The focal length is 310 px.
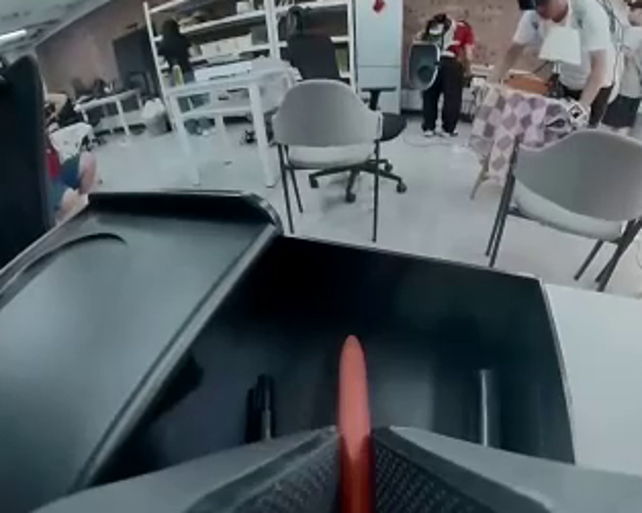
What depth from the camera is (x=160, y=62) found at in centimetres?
383.7

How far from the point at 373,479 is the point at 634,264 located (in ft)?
6.95

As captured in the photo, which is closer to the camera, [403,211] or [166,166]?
[403,211]

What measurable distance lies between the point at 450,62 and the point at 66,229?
3.31 meters

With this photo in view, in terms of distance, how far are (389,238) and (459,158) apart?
142.4 centimetres

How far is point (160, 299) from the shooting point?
108 mm

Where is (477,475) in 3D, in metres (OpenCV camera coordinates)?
(0.037, 0.052, 0.058)

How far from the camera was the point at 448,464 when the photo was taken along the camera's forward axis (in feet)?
0.22

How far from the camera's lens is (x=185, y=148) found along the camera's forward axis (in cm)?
225.8

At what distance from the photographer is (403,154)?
2.58m

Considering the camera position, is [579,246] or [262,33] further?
[262,33]

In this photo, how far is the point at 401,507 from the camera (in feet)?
0.27

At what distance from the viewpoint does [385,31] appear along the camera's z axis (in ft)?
9.74

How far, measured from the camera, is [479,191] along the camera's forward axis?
1.97 metres

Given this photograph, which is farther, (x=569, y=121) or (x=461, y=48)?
(x=461, y=48)

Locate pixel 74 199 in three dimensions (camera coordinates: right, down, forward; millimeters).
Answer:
(-1923, -468, 2084)

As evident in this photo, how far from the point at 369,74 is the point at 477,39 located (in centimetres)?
141.8

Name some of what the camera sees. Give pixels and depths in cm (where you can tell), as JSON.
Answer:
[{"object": "red pen", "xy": [352, 389], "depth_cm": 12.3}, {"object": "box", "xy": [407, 311]}]
